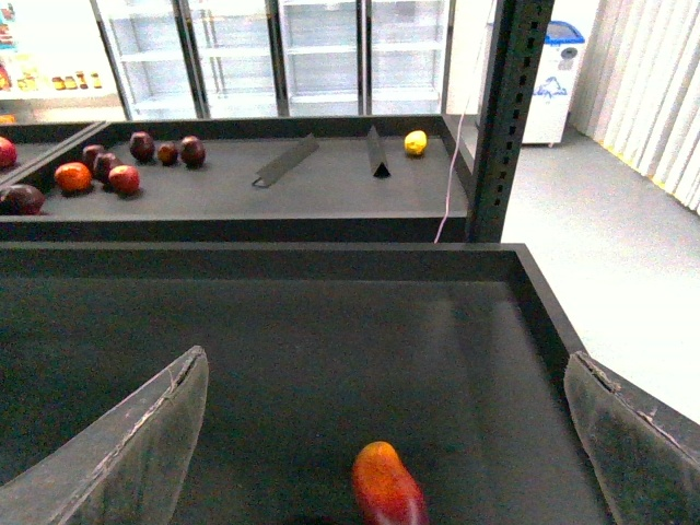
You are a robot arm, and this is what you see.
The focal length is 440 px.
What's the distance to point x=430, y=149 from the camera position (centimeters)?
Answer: It's 139.5 cm away.
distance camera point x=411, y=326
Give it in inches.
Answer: About 28.4 in.
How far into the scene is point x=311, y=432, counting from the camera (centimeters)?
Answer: The camera is 54.8 cm from point x=311, y=432.
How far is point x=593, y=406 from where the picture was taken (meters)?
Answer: I'd say 0.089 m.
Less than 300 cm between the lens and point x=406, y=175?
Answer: Yes
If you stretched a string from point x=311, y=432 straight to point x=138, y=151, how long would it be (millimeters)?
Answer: I get 1186 mm.
